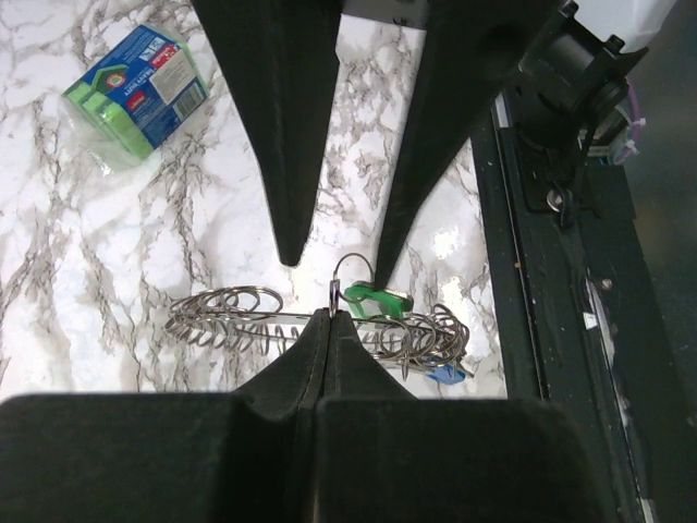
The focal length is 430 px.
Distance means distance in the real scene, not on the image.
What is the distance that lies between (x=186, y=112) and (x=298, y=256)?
1.454ft

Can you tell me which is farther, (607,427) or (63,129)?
(63,129)

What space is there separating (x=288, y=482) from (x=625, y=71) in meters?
0.433

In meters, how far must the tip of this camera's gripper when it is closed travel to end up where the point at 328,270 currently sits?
0.287

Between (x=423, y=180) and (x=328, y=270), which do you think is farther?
(x=328, y=270)

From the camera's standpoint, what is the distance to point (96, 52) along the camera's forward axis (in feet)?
1.767

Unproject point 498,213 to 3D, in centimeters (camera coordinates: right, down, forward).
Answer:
(16.2, -5.9, 47.1)

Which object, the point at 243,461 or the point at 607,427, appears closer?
the point at 243,461

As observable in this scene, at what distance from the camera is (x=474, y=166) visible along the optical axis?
493mm

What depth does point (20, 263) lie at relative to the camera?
44.3cm

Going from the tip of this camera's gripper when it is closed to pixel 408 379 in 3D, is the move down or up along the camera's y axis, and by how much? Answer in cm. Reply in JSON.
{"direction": "down", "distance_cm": 8.7}

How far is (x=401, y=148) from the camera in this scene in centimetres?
9.2

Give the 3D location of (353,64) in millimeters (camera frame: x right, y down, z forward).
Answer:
(2, -250, 526)

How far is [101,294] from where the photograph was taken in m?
0.430

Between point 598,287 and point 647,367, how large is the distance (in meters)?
0.085

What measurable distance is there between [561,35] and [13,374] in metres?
0.582

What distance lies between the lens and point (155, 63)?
0.435 meters

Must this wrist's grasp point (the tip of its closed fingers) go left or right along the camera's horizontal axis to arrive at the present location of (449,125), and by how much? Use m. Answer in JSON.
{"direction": "right", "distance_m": 0.026}

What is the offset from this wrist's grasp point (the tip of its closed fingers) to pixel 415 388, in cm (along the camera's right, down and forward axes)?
(6.6, 9.4, 24.7)

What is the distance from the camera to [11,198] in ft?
1.539

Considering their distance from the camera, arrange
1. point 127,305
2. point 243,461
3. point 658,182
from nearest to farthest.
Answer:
point 243,461
point 127,305
point 658,182

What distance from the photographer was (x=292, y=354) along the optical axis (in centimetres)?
10.2

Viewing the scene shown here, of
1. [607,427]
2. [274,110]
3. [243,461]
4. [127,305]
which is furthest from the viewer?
[127,305]

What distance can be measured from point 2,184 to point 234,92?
0.535 m

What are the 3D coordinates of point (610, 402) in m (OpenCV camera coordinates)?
(0.239, 0.125, 0.389)

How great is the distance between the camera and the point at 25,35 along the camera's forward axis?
549 millimetres

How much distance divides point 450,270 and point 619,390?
0.189 meters
